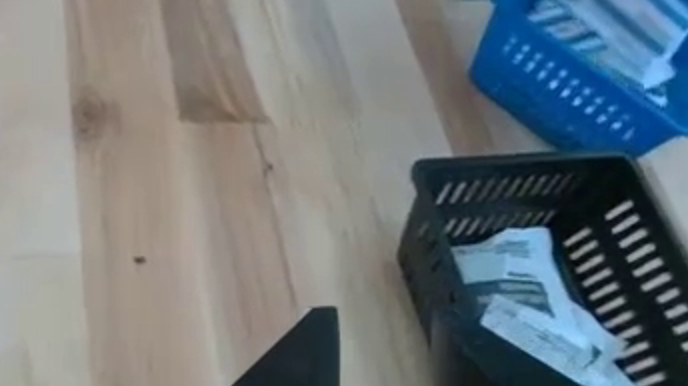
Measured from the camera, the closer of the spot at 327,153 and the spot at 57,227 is the spot at 57,227.
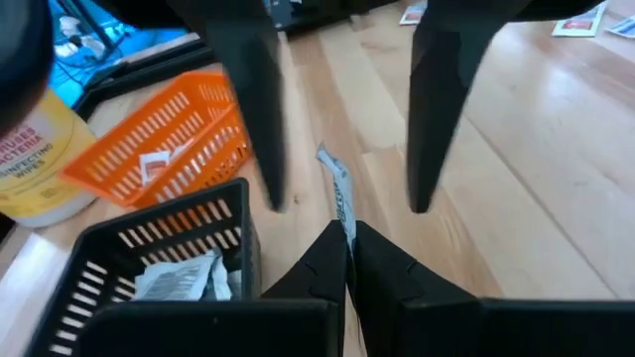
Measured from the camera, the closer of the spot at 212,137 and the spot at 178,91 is the spot at 212,137.
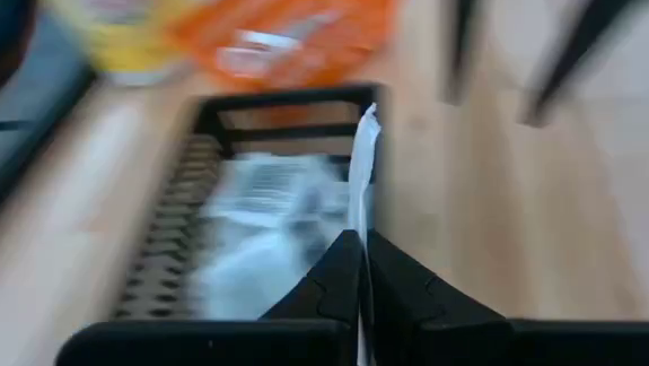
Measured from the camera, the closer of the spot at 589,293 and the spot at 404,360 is the spot at 404,360.
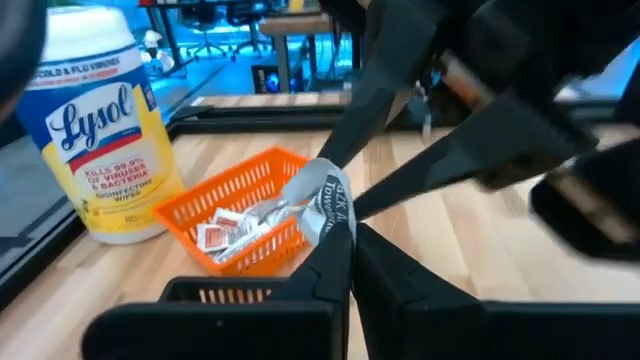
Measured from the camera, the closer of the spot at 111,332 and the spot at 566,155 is the spot at 111,332.
